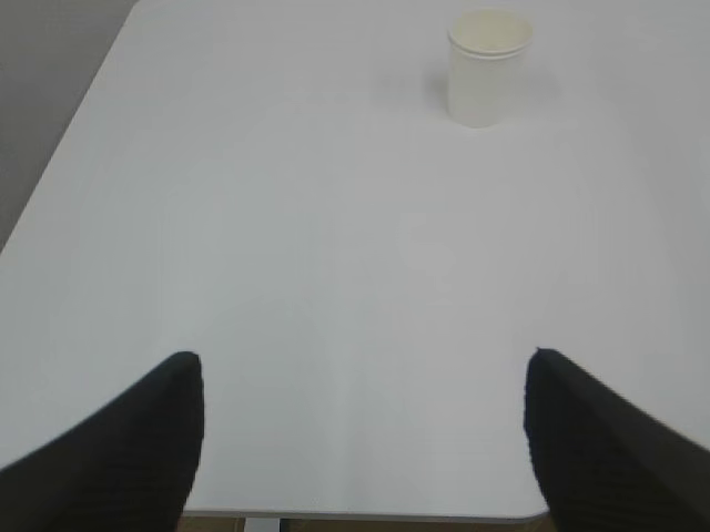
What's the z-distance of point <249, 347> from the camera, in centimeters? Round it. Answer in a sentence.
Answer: The depth is 39 centimeters.
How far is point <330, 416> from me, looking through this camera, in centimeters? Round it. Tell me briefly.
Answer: Around 36 centimeters.
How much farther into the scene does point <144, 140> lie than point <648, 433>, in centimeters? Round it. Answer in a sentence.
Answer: My estimate is 45 centimeters.
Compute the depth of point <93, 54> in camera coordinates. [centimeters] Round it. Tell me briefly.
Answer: About 77 centimeters from the camera.
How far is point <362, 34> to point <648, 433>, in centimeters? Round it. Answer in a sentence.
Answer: I get 62 centimeters.
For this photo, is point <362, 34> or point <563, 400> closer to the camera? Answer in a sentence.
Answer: Pretty sure it's point <563, 400>.
